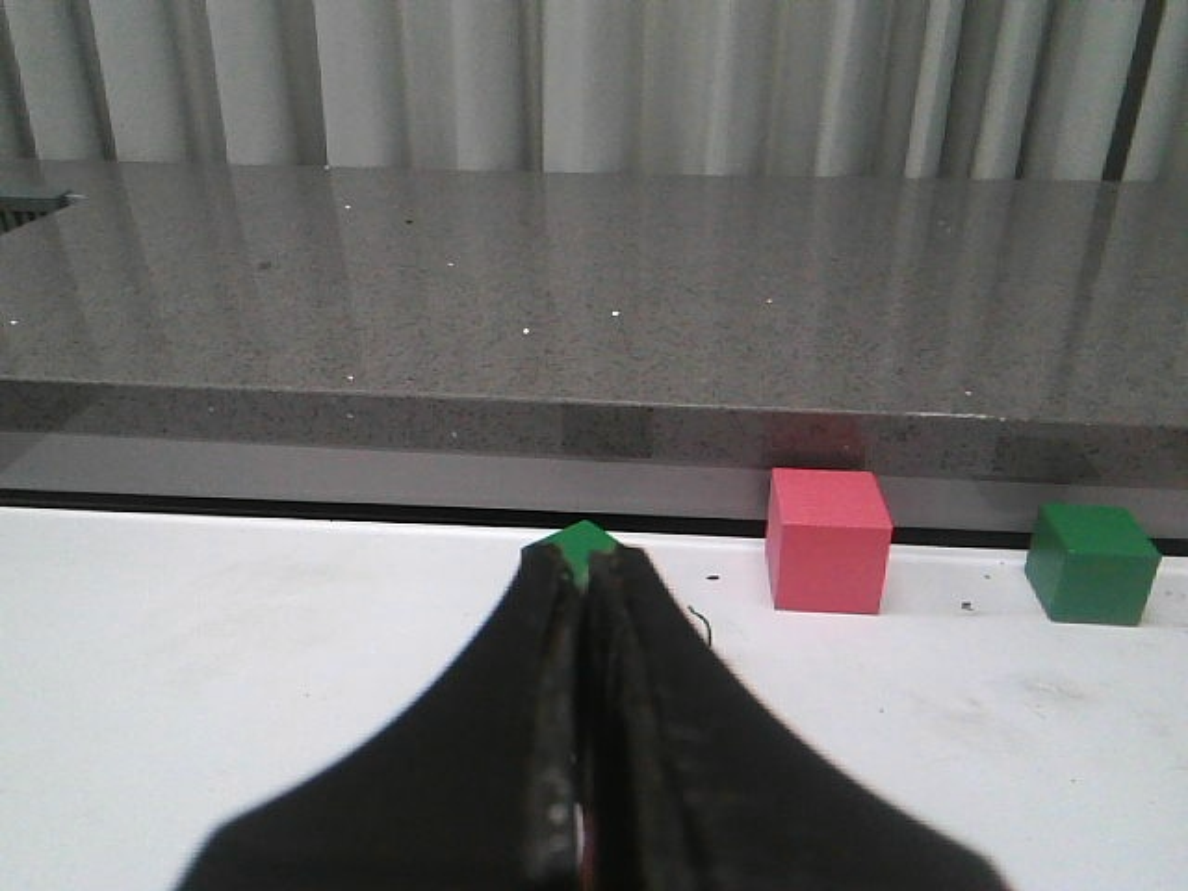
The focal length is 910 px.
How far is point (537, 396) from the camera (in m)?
0.565
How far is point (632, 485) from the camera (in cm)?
58.7
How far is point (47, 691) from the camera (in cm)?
47.4
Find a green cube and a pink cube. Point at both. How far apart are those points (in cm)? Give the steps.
Green cube: pixel (1090, 557), depth ≈ 49.6 cm
Pink cube: pixel (826, 515), depth ≈ 50.7 cm
Offset in the image plane ≈ 14.0 cm
Depth offset = 50.7 − 49.6 = 1.1 cm
Straight-line distance = √(offset in the image plane² + depth offset²) = √(14.0² + 1.1²) = 14.0 cm
